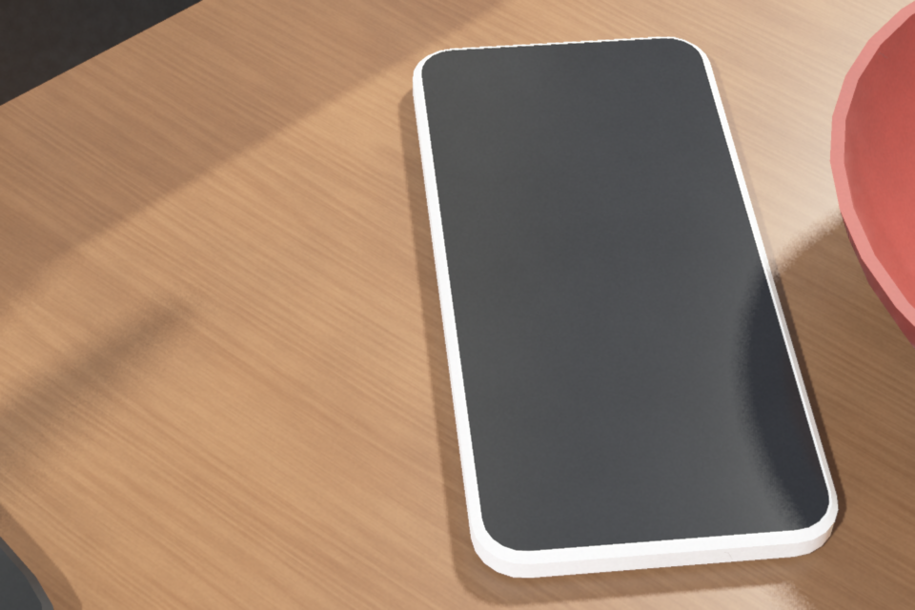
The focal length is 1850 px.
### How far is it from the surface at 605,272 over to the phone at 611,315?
About 0.013 m

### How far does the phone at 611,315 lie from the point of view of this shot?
About 0.415 m

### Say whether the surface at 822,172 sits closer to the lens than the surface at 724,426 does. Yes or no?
No

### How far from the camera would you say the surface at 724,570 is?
About 0.380 m

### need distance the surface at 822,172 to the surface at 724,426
About 0.093 m

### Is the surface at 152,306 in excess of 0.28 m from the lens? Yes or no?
Yes

